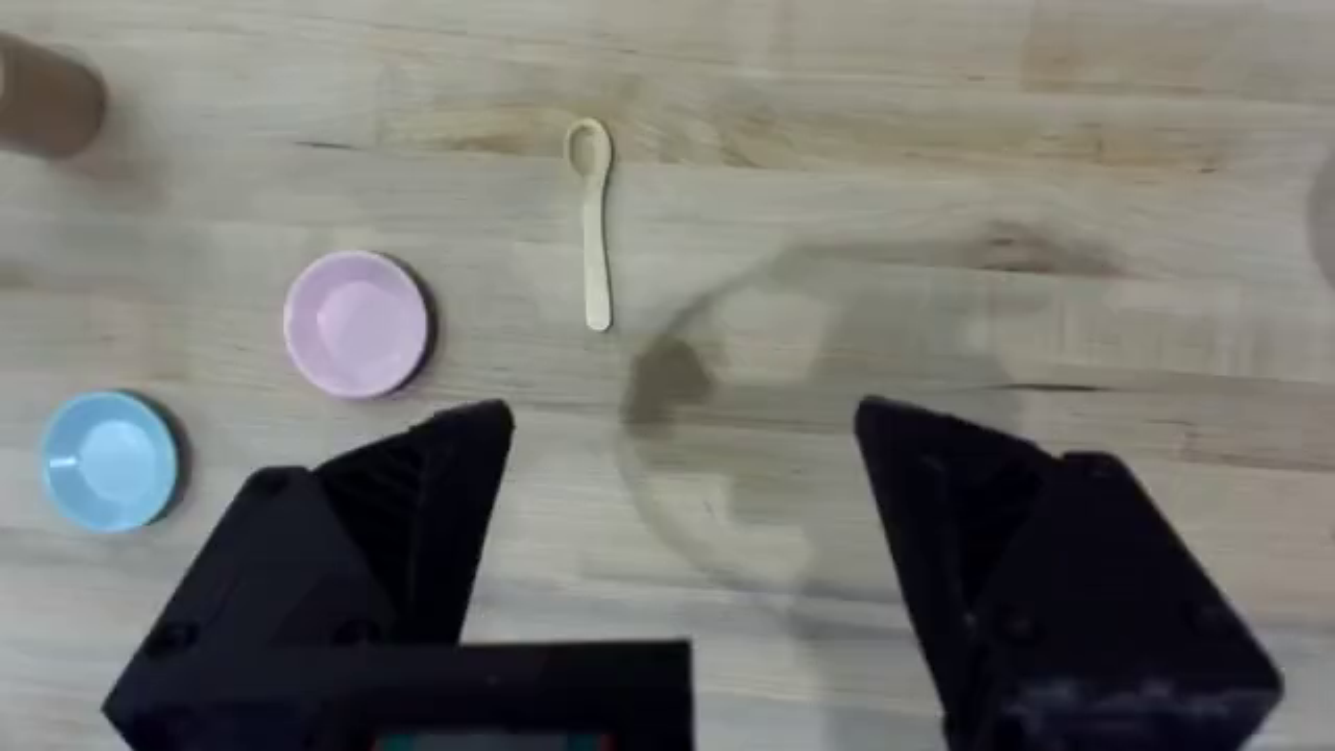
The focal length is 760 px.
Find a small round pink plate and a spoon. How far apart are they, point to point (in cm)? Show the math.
Small round pink plate: at (357, 324), depth ≈ 41.2 cm
Spoon: at (595, 220), depth ≈ 40.1 cm
Offset in the image plane ≈ 14.1 cm
Depth offset = 41.2 - 40.1 = 1.1 cm
Total distance = sqrt(offset in the image plane^2 + depth offset^2) = sqrt(14.1^2 + 1.1^2) = 14.1 cm
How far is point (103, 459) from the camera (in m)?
0.43
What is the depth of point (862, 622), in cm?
40.7
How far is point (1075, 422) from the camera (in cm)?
39.3
